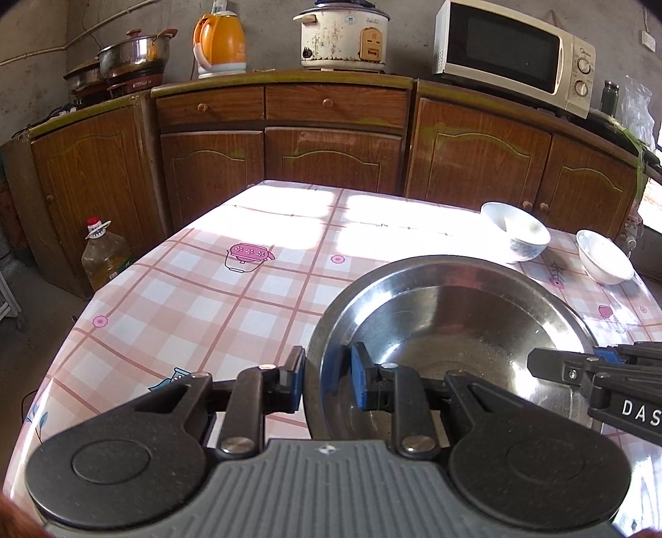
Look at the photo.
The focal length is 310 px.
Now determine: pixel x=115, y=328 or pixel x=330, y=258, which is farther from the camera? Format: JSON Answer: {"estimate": "pixel x=330, y=258"}
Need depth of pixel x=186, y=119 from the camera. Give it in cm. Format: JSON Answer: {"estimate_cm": 75.0}
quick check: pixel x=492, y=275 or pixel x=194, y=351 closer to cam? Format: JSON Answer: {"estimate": "pixel x=492, y=275"}
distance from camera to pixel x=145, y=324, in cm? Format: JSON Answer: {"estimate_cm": 29.4}
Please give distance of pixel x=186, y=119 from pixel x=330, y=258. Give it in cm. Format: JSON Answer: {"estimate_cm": 69.4}
